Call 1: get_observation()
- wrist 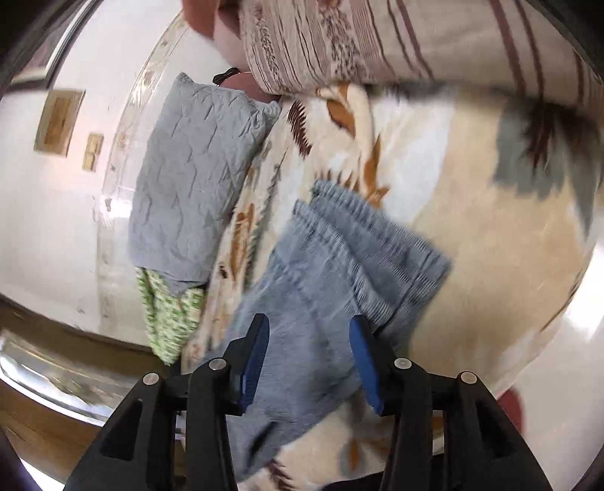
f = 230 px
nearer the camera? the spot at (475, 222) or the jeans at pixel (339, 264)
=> Going with the spot at (475, 222).
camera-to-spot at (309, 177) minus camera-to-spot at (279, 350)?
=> by 6.8 cm
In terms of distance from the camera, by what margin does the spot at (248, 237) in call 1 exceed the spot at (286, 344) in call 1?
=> 23.7 cm farther.
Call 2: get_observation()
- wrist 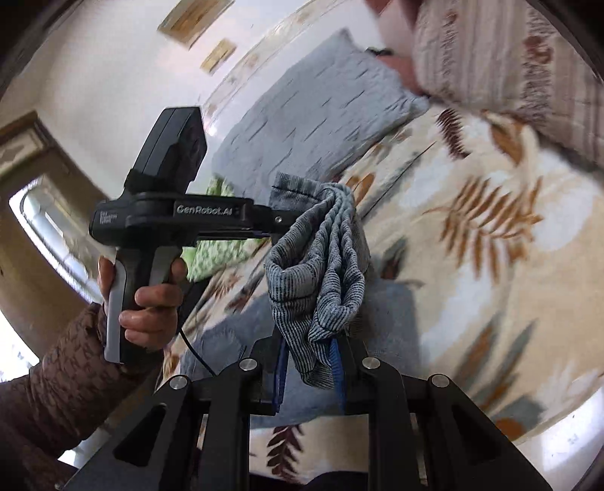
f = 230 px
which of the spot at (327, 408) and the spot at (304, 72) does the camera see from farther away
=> The spot at (304, 72) is further.
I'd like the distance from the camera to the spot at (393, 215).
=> 30.4 cm from the camera.
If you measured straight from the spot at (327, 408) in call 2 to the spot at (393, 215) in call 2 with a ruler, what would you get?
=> Somewhere around 25.2 cm.
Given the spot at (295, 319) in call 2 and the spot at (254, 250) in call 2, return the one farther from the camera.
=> It's the spot at (254, 250) in call 2.
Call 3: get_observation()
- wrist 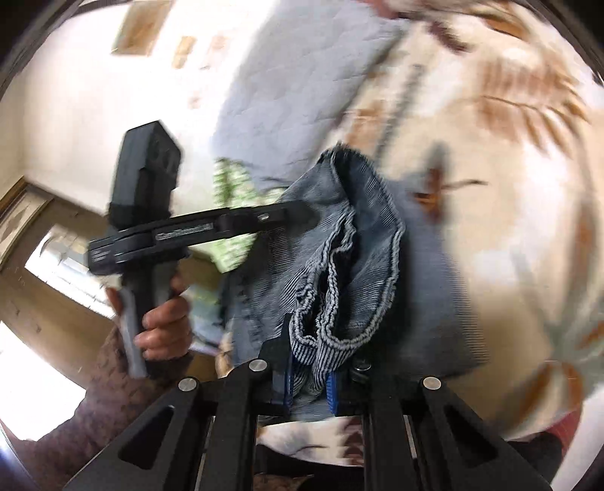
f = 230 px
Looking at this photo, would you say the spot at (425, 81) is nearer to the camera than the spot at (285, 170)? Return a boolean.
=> true
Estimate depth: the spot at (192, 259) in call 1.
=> I'd estimate 61.3 cm.
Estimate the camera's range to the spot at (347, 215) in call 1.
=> Around 17.3 cm.
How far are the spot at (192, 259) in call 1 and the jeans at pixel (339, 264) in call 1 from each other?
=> approx 56.8 cm
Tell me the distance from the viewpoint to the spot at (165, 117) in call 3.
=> 79.2 cm from the camera.
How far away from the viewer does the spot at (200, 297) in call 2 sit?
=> I'd estimate 81.3 cm.
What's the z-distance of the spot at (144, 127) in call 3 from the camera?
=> Roughly 10.8 cm from the viewpoint.
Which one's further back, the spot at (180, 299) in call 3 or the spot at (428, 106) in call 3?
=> The more distant is the spot at (428, 106) in call 3.
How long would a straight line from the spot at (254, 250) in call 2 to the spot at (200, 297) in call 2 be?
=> They're about 31.7 cm apart.
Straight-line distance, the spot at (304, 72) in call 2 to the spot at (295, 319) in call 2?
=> I'd say 66.7 cm.
